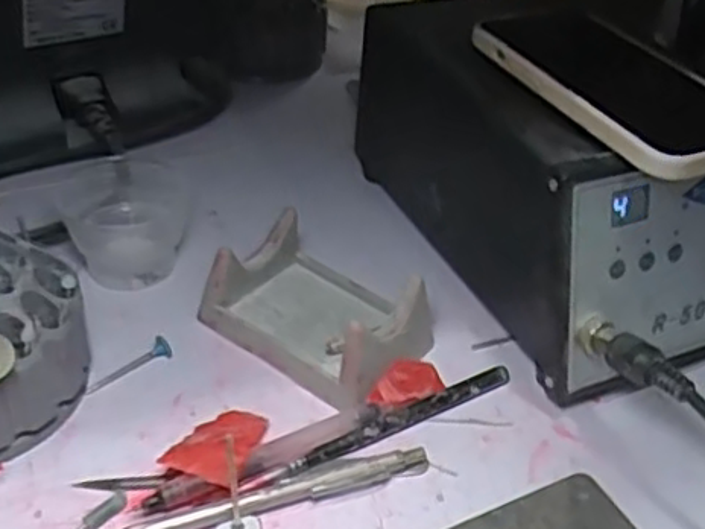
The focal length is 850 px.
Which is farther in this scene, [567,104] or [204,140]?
[204,140]

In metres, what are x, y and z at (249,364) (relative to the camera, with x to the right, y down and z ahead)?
(-0.048, 0.047, 0.402)

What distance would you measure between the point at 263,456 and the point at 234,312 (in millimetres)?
87

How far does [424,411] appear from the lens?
37.9 centimetres

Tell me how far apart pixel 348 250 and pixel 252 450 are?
0.165 metres

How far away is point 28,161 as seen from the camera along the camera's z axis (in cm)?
50.5

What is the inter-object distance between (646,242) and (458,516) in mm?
145

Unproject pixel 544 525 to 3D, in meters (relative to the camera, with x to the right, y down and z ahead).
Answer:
(0.077, 0.105, 0.340)

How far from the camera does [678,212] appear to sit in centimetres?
37.5

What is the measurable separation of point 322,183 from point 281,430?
0.656 feet

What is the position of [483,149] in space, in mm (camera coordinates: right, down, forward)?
(61, -53, 391)

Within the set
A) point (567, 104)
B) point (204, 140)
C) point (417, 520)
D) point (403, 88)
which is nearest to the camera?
point (417, 520)

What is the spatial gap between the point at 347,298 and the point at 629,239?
0.140 metres

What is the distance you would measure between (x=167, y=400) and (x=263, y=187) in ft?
0.580

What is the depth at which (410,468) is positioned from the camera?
0.359m

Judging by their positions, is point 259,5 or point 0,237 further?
point 259,5

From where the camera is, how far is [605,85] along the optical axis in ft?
1.493

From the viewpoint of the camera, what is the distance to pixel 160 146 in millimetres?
535

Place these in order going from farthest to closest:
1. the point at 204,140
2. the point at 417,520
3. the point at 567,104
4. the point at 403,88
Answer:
the point at 204,140 → the point at 403,88 → the point at 567,104 → the point at 417,520

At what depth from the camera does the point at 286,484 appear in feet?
1.125

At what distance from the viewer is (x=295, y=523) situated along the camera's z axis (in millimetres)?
336

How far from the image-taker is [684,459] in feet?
1.217

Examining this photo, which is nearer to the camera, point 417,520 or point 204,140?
point 417,520
